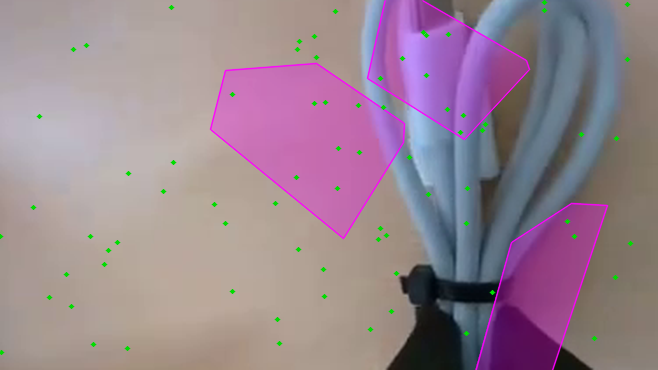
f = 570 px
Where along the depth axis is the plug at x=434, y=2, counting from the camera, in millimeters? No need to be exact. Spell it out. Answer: One hundred one millimetres.
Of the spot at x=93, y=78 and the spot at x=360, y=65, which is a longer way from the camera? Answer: The spot at x=93, y=78.
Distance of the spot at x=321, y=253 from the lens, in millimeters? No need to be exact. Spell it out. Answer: One hundred twenty-seven millimetres.
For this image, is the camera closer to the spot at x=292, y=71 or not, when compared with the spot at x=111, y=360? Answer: Yep.
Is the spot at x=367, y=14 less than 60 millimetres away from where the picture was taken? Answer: Nope.
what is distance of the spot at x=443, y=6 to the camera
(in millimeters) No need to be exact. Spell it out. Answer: One hundred one millimetres.
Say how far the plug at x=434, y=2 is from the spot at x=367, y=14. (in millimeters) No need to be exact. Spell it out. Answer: Sixteen millimetres.
